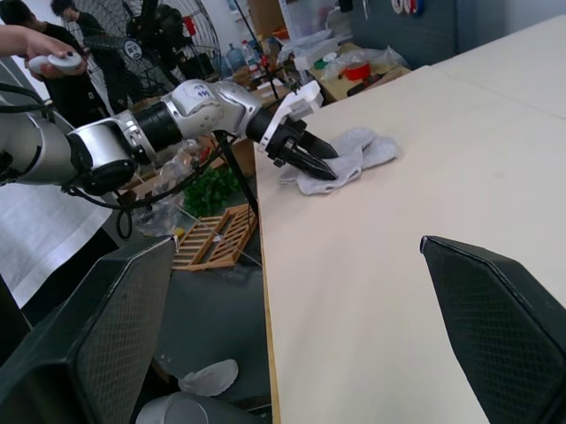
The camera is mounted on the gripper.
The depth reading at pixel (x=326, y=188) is 458mm.
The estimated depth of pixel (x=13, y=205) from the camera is 486mm.
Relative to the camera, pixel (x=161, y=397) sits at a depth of 391mm.
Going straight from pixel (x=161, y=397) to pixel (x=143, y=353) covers 379mm.
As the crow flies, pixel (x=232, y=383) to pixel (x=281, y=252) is 965mm.
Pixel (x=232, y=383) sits 1175mm from the camera.
